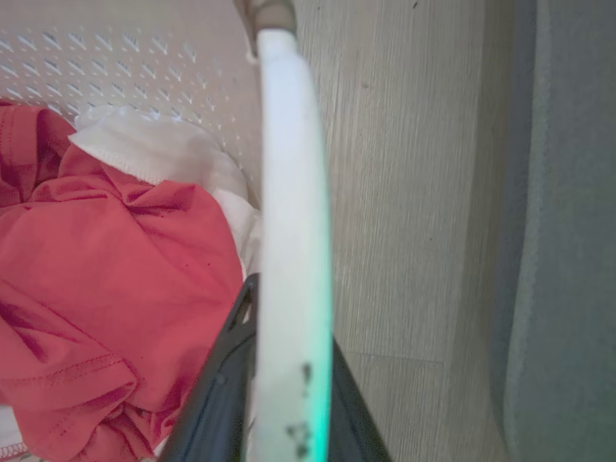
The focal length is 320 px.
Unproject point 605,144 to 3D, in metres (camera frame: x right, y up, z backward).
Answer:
(0.123, 0.036, -0.140)

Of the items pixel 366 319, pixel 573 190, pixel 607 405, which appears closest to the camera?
pixel 607 405

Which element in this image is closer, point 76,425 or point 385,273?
point 76,425

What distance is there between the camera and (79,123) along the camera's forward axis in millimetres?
184

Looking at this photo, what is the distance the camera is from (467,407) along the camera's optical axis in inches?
12.50

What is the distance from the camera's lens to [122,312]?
0.166m

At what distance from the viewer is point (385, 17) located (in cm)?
34.4

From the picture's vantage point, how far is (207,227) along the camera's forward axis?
18.0 cm

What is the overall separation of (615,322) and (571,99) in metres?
0.102

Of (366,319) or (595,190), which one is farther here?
(366,319)

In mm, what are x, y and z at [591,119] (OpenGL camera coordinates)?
(123, 49, -147)

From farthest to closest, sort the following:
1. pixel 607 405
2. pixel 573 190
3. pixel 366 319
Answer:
pixel 366 319 > pixel 573 190 > pixel 607 405

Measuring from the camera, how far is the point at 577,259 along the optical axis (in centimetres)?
15.0

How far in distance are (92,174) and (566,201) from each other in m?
0.257

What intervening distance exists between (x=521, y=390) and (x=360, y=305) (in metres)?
0.160

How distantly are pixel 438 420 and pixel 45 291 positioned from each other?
345 millimetres

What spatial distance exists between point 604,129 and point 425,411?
10.97 inches

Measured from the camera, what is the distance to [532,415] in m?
0.166

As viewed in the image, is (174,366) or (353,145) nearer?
(174,366)

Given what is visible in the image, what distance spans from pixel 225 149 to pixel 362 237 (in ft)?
0.585

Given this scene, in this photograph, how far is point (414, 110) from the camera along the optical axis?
336 millimetres

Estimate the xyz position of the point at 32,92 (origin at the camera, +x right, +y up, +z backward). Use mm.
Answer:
(-168, 85, -172)

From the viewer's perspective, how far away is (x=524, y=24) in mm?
193
